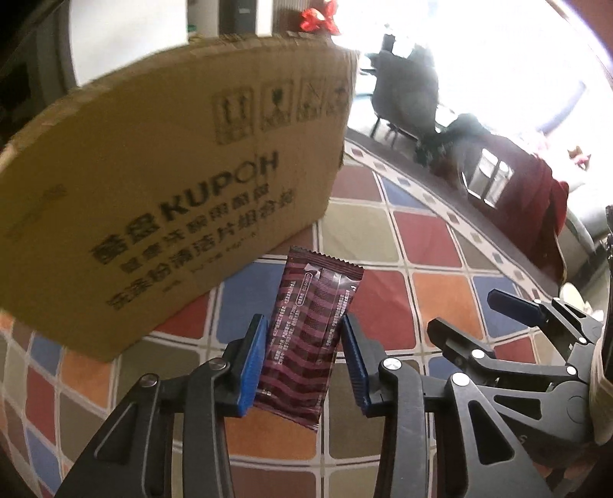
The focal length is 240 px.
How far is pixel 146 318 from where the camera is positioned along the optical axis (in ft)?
0.416

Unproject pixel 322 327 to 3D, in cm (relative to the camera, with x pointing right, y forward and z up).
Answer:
(1.0, 11.5, -3.4)

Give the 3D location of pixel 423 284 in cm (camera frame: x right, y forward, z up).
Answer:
(10.3, 18.2, -2.1)

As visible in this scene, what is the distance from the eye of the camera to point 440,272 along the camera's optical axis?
191mm

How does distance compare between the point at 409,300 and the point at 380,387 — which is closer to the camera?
the point at 380,387

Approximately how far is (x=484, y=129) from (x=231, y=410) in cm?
61.3

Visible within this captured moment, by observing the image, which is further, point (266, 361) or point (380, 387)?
point (266, 361)

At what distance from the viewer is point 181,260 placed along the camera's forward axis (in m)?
0.119

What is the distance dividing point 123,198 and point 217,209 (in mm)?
51

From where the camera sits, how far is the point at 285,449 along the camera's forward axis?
0.110m

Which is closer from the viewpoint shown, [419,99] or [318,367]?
[318,367]

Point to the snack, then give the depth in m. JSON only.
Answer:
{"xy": [312, 337], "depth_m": 0.112}

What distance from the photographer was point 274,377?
4.02 inches

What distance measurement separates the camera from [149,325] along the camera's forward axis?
133 millimetres

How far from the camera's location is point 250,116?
0.085 metres

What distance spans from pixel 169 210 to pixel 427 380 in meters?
0.124

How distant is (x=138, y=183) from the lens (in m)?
0.070

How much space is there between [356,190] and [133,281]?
0.722 ft

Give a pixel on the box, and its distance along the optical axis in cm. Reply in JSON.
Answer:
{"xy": [172, 214], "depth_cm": 9.4}
